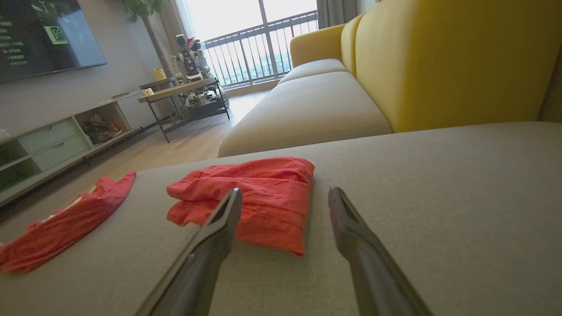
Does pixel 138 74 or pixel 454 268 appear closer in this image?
pixel 454 268

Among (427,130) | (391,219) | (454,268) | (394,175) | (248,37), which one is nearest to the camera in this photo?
(454,268)

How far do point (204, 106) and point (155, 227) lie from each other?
2968 millimetres

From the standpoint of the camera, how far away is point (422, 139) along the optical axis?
0.387 m

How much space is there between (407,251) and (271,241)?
0.127 m

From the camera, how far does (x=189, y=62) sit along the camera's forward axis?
9.057ft

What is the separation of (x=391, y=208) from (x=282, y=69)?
13.449 ft

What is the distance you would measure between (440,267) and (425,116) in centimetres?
48.2

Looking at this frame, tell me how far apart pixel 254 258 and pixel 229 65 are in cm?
441.9

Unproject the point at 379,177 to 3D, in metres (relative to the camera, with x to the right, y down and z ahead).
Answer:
(0.135, 0.002, 0.300)

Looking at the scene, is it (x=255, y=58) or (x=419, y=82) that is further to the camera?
(x=255, y=58)

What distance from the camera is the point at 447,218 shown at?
0.721 ft

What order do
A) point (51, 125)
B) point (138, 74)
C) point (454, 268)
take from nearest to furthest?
point (454, 268) → point (51, 125) → point (138, 74)

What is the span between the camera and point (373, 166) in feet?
1.073

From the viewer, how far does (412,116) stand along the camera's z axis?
0.560 metres

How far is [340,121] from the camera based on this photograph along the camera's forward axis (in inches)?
25.48

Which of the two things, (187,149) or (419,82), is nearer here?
(419,82)

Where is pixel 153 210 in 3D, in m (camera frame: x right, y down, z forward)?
(-0.214, 0.058, 0.360)

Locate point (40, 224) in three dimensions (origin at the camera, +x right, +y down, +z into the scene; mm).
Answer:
(-372, 75, 315)

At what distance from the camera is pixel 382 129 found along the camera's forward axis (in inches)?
24.87

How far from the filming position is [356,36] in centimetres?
134.1

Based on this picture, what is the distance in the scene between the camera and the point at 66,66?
6.826 feet

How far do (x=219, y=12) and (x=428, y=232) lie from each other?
4.564 metres
